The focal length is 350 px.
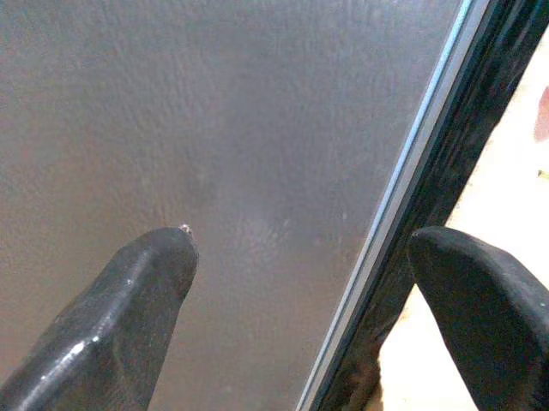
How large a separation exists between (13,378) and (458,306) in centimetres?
8.6

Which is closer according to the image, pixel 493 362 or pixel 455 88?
pixel 493 362

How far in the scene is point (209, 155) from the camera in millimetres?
189

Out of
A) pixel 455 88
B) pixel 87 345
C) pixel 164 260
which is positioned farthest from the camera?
pixel 455 88

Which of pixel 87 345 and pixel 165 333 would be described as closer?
pixel 87 345

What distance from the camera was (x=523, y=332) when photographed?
6.0 centimetres

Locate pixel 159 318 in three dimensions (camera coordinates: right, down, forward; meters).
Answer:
(-0.026, 0.023, 0.073)

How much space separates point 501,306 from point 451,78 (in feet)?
0.48

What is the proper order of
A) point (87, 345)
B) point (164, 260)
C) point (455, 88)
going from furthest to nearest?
point (455, 88) → point (164, 260) → point (87, 345)

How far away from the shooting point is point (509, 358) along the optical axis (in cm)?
6.3

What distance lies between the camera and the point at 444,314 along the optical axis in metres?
0.08

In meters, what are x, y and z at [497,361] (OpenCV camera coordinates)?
(0.041, 0.029, 0.066)

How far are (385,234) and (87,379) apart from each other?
0.19 m

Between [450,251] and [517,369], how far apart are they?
0.03 metres

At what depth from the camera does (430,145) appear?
0.608 ft

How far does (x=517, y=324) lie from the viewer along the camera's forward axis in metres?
0.06

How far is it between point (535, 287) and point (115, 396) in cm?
8.0

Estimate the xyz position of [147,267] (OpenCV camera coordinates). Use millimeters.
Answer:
(-27, 12, 70)

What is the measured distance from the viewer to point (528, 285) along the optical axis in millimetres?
64

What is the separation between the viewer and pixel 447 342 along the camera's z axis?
0.267 feet

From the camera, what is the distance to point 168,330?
3.24 inches

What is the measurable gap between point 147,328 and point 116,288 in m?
0.01

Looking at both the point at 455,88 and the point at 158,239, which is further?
the point at 455,88
